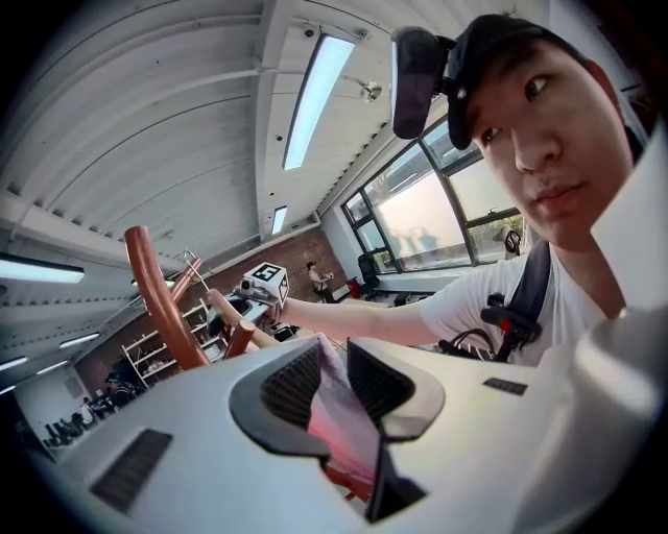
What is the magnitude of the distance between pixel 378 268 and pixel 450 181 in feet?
9.00

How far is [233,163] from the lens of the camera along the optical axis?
129.5cm

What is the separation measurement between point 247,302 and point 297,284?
168.94 inches

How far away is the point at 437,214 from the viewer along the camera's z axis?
2238 millimetres

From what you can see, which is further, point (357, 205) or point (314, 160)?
point (357, 205)

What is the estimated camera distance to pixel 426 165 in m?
1.98

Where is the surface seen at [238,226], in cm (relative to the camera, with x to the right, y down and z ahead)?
(-177.5, -72.6, 273.3)

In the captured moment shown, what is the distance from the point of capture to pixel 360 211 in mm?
3751

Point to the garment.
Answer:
[340, 417]

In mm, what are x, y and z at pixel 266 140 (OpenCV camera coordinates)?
(-535, -1034, 1056)

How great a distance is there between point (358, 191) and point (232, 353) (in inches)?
150.80

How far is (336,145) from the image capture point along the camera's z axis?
190.3 centimetres

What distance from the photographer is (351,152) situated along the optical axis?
2.26 metres

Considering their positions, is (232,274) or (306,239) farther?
(306,239)

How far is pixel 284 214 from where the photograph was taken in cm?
252.1

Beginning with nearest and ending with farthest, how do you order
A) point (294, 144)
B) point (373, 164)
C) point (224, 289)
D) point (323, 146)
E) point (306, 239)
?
point (294, 144) → point (323, 146) → point (373, 164) → point (224, 289) → point (306, 239)

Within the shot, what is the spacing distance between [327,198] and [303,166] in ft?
6.14

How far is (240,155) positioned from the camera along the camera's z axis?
1.26m
